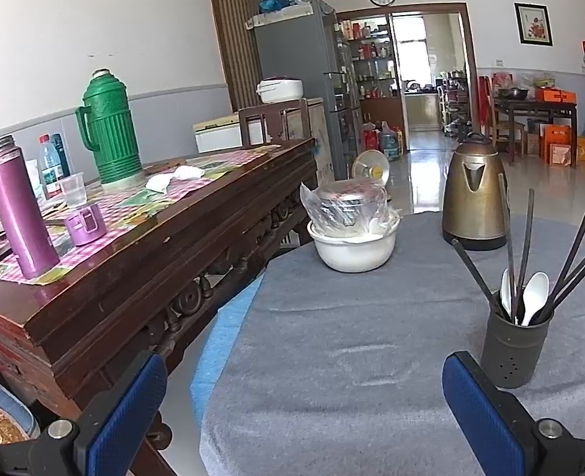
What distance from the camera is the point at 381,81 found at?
4.296 meters

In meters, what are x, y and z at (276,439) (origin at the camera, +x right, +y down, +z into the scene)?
(-0.019, 0.225, 0.353)

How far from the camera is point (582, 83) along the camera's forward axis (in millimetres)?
3150

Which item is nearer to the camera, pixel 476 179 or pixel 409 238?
pixel 476 179

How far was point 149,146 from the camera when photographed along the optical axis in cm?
177.2

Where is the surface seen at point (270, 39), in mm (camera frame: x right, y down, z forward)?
(-203, -1759, 2790)

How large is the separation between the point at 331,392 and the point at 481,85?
14.956 feet

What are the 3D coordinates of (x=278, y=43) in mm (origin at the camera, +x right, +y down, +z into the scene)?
(-135, -1709, 2785)

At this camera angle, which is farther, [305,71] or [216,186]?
[305,71]

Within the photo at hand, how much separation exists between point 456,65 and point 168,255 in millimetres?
4853

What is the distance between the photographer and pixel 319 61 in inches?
108.23

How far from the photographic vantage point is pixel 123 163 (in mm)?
837

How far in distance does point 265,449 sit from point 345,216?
1.348 ft

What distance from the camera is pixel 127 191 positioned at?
794 millimetres

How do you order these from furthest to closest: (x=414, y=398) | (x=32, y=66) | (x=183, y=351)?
(x=32, y=66) > (x=183, y=351) > (x=414, y=398)

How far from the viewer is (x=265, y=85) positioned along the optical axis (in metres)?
2.372

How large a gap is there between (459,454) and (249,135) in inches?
68.85

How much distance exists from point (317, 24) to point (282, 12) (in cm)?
33.9

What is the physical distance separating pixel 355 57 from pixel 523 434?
16.082ft

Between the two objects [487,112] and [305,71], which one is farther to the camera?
[487,112]

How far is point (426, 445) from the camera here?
0.306 meters

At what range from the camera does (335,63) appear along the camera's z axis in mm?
3088

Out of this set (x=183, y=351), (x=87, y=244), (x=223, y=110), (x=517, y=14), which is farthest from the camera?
(x=517, y=14)
